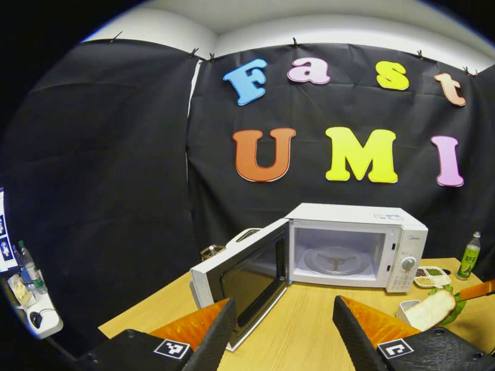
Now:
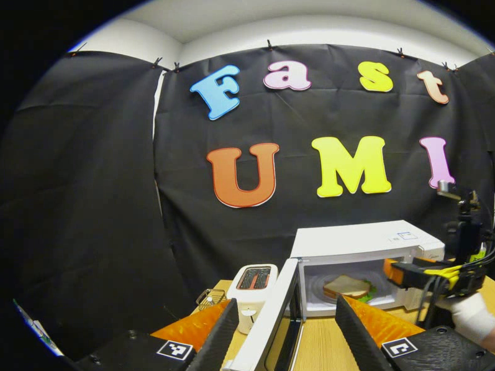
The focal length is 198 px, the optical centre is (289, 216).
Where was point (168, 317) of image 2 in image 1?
[177, 273]
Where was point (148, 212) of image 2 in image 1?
[175, 178]
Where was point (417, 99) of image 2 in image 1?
[432, 99]
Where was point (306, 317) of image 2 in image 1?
[292, 280]
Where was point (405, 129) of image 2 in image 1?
[417, 126]
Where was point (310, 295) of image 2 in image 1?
[299, 261]
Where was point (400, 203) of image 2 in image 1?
[405, 195]
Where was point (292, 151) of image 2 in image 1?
[307, 137]
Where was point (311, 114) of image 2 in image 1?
[328, 105]
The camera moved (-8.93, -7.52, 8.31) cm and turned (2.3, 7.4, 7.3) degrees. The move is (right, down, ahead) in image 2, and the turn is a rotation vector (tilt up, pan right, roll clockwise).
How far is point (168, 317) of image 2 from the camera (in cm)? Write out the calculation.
Match in image 1: (177, 273)
Lens distortion: too large to triangulate
Depth by eye ≈ 67.4 cm
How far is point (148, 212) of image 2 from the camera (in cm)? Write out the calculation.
Match in image 1: (175, 178)
Lens distortion: too large to triangulate
Depth by eye ≈ 65.6 cm
